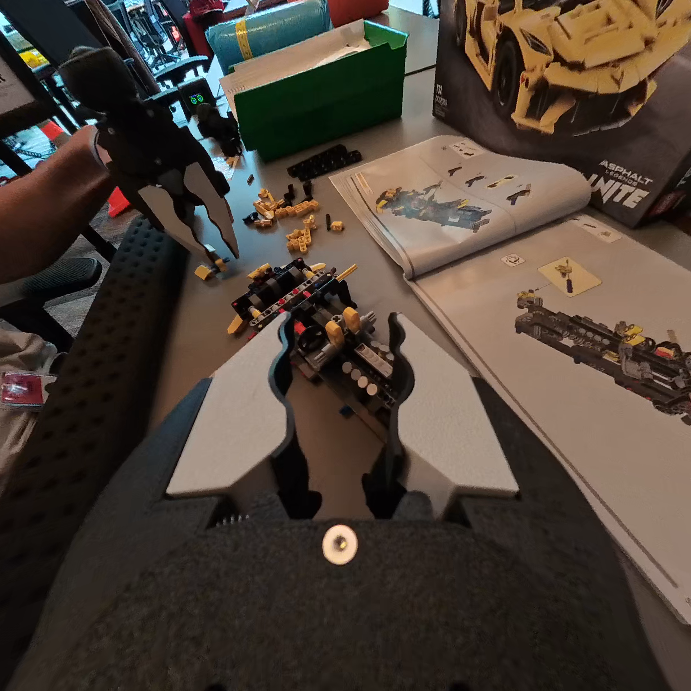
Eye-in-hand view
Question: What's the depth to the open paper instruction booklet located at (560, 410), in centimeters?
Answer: 19.3 centimeters

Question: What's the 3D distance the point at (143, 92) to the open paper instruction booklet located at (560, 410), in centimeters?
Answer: 342.8 centimeters

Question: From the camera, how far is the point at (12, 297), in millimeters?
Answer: 451 millimeters

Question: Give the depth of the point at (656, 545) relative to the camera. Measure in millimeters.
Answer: 148 millimeters

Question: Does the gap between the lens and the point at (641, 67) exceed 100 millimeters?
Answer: Yes

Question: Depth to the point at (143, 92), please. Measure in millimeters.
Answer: 2305 millimeters

